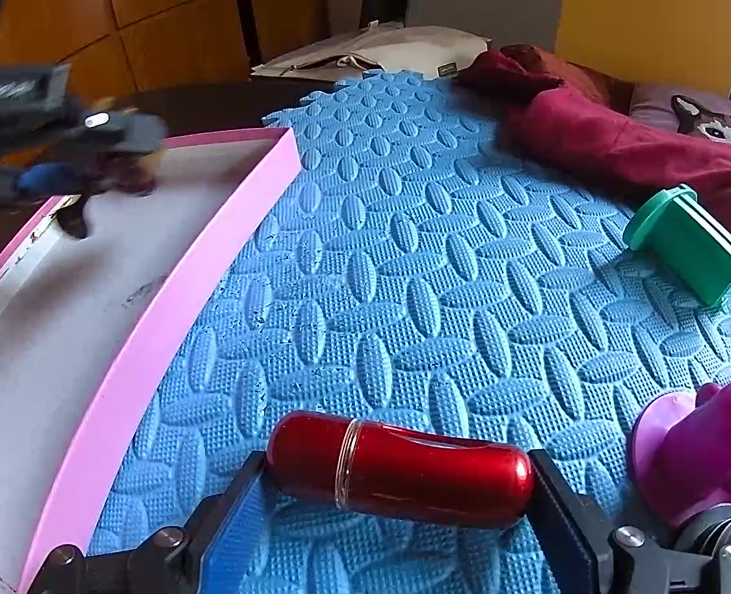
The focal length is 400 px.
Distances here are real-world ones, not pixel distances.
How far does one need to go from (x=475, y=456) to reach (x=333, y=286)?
101mm

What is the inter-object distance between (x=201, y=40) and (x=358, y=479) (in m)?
1.221

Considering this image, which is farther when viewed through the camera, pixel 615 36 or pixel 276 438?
pixel 615 36

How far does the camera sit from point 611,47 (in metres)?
0.575

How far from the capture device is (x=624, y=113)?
0.546 metres

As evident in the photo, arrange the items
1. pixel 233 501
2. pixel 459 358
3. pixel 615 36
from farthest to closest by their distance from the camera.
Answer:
pixel 615 36 > pixel 459 358 > pixel 233 501

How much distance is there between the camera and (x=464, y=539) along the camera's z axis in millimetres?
100

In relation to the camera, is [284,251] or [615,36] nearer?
[284,251]

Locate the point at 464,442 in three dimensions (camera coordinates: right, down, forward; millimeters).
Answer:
(26, 38, 98)

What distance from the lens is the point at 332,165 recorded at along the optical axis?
0.247 metres

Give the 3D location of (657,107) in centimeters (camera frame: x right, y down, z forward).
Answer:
(47.2, -33.9, 48.1)

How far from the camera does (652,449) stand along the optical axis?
0.347 ft

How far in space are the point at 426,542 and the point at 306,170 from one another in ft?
0.714

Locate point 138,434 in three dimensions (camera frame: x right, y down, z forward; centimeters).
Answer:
(-9.0, 5.0, 13.2)

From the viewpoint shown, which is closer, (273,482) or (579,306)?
(273,482)

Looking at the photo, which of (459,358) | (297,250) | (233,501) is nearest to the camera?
(233,501)

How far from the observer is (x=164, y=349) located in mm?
144

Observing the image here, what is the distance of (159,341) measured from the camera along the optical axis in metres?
0.139

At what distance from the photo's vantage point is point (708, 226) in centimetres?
13.7

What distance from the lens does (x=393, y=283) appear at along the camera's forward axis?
0.563 ft

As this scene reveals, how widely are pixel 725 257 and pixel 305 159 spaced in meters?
0.252

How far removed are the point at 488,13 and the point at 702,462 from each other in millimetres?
938

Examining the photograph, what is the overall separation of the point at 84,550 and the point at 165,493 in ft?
0.141
